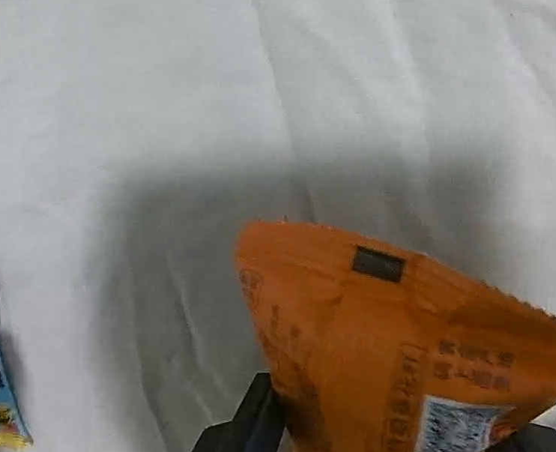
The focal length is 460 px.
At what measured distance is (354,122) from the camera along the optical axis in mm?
100

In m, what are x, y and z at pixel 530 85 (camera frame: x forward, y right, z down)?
(0.085, 0.052, -0.032)

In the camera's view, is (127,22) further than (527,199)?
Yes

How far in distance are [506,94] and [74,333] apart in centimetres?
14.6

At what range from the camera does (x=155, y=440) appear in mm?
144

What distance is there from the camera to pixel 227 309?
12.2cm

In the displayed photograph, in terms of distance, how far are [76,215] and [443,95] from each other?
108mm

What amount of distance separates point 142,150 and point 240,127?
0.030 m

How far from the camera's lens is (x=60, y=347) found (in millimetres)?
149

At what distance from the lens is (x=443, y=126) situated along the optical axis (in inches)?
3.68

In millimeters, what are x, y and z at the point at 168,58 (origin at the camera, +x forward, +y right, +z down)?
(112, -30, -43)

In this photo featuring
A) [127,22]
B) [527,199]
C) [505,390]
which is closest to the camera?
[505,390]

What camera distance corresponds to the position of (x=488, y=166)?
92 millimetres

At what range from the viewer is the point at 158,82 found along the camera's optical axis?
115 mm

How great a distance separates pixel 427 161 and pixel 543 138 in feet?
0.086

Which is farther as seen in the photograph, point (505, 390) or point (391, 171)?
point (391, 171)

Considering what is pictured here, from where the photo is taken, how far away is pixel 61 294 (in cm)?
14.3
